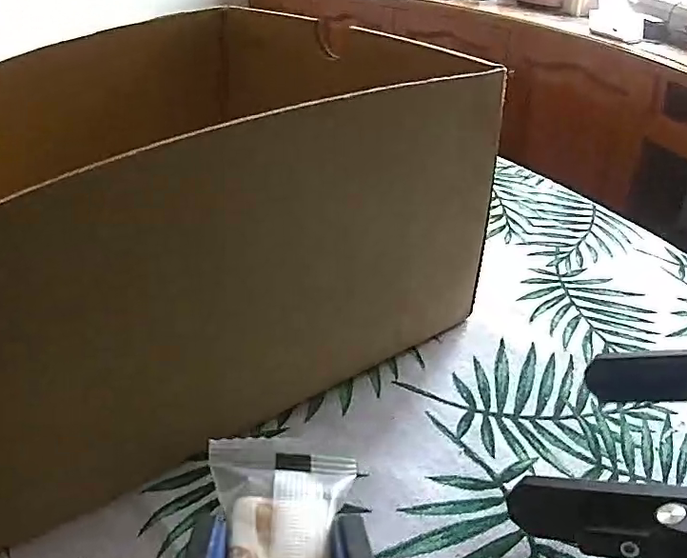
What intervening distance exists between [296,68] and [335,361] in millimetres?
178

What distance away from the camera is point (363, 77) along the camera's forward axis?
0.277 meters

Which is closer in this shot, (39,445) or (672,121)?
(39,445)

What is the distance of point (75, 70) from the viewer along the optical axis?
0.317 m

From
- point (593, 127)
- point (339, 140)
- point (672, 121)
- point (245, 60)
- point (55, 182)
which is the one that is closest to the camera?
point (55, 182)

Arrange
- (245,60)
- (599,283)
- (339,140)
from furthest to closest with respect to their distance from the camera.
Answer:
(245,60)
(599,283)
(339,140)

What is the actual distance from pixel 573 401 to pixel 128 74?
31.3cm

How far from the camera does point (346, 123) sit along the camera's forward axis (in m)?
0.173

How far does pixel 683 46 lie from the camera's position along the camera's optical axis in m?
1.240

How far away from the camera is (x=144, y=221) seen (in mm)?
146

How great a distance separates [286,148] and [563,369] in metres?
0.164

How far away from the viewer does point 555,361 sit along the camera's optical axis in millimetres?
256

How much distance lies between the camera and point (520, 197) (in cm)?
39.3

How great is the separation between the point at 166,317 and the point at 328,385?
88 mm

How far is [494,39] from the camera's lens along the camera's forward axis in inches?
53.36

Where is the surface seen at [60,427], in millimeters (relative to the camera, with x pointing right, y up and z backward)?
(-86, -43, -159)

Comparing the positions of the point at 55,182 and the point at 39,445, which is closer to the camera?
the point at 55,182

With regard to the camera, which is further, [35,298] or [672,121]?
[672,121]

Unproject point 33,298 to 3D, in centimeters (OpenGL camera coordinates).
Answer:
(-7.8, -0.3, -13.4)

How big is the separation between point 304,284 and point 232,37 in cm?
23.9

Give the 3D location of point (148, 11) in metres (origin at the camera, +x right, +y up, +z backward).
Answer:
(-0.655, 0.983, -1.861)

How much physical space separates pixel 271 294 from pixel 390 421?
7.5 centimetres

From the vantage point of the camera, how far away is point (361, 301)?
0.721ft
